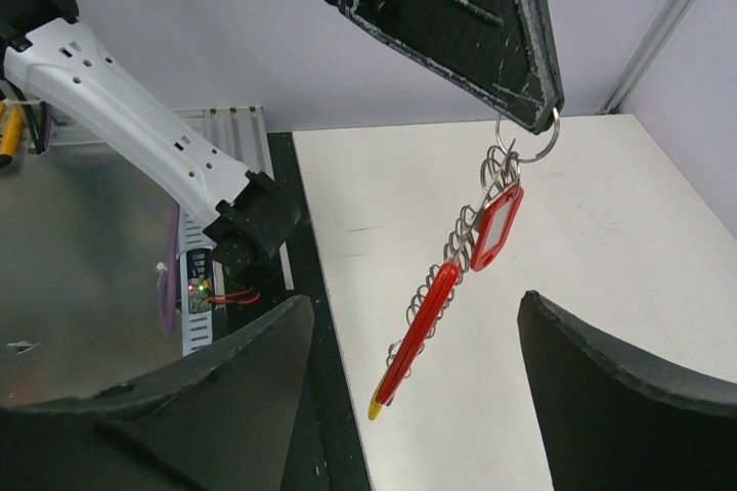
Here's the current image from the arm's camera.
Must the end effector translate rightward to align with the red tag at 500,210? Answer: yes
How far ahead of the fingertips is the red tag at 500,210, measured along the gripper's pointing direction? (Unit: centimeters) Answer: 4.1 centimeters
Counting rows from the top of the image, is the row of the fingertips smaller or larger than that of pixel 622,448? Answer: smaller
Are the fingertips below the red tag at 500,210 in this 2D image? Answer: yes
